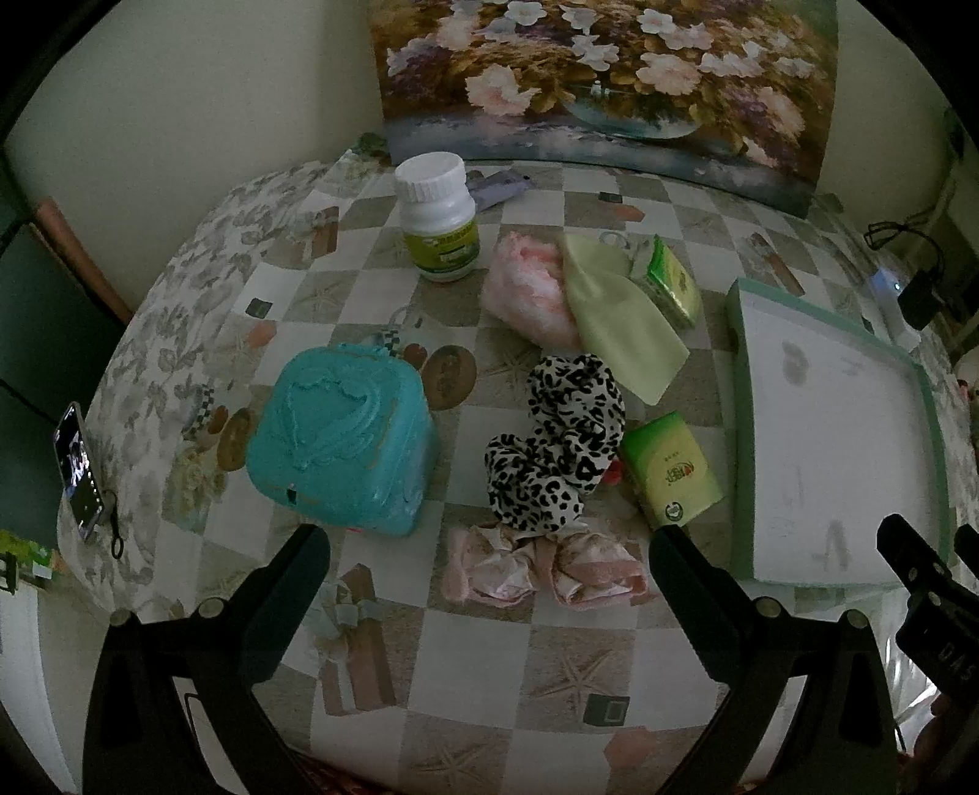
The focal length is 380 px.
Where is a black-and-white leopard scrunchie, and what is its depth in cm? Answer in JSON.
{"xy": [542, 476], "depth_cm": 17.9}
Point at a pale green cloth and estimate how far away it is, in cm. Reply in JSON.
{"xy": [620, 326], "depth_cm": 20.7}
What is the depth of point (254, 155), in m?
0.468
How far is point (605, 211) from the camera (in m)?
0.337
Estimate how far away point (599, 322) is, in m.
0.209
